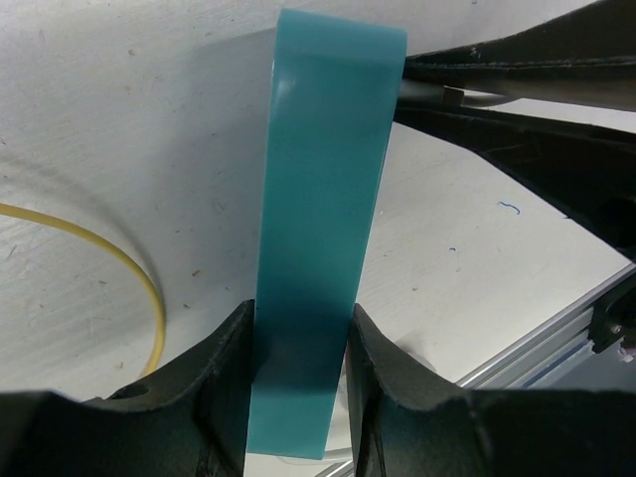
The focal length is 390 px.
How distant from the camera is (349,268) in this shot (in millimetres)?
115

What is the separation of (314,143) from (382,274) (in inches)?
4.70

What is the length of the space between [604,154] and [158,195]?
0.128 metres

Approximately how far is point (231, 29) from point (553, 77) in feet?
0.316

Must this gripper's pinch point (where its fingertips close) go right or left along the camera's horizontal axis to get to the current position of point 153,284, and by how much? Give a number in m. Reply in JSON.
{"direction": "left", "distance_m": 0.058}

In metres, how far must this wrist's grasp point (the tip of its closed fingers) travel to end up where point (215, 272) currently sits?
0.041

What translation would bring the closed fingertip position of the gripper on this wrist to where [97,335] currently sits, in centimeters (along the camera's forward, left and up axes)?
(0.1, 8.0, -1.2)

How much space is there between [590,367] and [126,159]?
46.5 centimetres

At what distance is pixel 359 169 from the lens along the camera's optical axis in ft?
0.333

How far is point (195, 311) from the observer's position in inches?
6.45

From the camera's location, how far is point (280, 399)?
5.27 inches

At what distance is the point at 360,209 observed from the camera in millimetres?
106

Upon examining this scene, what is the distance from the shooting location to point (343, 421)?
0.805ft

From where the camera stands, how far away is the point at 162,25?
11.5 centimetres

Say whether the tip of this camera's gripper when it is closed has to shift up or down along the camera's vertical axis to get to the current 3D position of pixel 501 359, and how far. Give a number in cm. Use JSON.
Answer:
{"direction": "down", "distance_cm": 6.8}

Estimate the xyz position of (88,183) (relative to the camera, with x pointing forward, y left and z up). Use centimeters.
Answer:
(12.5, 7.7, 1.9)

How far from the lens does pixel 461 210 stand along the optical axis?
0.210 meters

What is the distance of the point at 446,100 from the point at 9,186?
0.132 metres

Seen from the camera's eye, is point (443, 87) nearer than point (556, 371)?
Yes

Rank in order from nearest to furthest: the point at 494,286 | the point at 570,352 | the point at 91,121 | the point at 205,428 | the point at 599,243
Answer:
1. the point at 205,428
2. the point at 91,121
3. the point at 494,286
4. the point at 599,243
5. the point at 570,352

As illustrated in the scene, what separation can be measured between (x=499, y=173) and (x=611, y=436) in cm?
20.1

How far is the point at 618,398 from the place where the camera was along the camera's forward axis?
0.034 meters

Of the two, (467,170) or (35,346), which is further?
(467,170)

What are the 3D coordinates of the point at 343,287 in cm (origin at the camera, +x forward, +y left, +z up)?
(11.7, -0.6, -1.4)

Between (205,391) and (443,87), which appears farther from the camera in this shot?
(443,87)

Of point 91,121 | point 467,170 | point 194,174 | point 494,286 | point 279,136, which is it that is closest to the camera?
point 279,136

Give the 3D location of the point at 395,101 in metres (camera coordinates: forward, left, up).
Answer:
(0.095, -0.017, 0.034)
